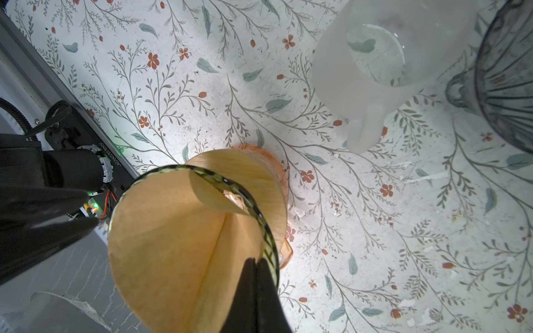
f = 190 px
### From the wrist camera view, how far is the frosted white jug at (389,44) from the fingertips?
23.7 cm

